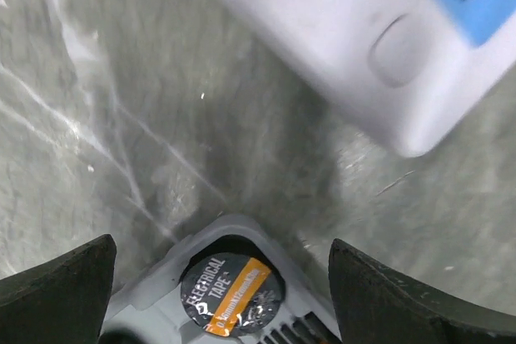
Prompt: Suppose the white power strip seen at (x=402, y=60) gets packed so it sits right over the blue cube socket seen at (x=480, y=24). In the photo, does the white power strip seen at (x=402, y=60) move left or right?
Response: Right.

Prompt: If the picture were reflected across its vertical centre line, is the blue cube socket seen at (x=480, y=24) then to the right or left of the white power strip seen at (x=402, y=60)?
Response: Left.

